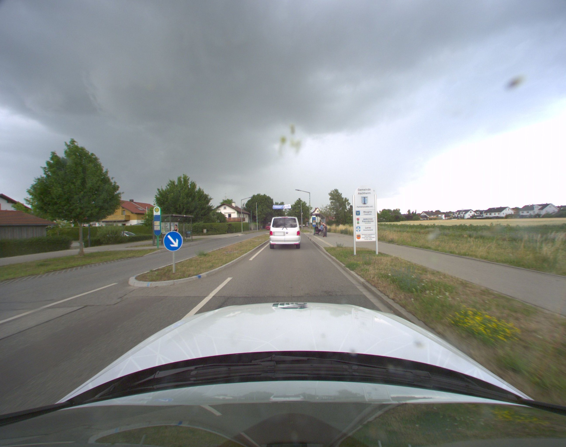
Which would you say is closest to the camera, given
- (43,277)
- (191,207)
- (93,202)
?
(43,277)

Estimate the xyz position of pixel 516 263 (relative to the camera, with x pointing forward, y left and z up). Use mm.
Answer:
(6777, -7340, -1303)

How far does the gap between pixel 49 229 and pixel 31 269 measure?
33.9 feet

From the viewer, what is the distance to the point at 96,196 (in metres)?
12.4

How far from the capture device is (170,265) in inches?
303

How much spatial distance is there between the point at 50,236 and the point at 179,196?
388 inches

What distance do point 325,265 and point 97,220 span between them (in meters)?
14.5

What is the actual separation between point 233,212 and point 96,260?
5404cm

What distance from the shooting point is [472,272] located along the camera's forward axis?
18.9ft

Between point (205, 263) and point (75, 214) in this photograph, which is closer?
point (205, 263)

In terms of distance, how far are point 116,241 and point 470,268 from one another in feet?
85.8

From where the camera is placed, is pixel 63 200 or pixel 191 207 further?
pixel 191 207

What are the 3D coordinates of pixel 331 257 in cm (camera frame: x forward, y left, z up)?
(902, -191, -148)

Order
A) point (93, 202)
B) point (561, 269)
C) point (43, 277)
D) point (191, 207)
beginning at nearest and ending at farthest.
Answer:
point (561, 269), point (43, 277), point (93, 202), point (191, 207)

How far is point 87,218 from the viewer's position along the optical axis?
13.0m

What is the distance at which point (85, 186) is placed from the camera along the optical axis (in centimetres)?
1223

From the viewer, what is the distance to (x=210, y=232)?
36.2m

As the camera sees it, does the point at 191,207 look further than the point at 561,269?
Yes

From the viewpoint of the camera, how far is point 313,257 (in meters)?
9.36

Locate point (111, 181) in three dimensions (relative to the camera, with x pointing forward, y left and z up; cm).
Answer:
(1369, 1131, 263)

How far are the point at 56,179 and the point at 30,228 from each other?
8912 mm

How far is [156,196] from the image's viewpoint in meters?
21.3

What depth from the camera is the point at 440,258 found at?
809cm
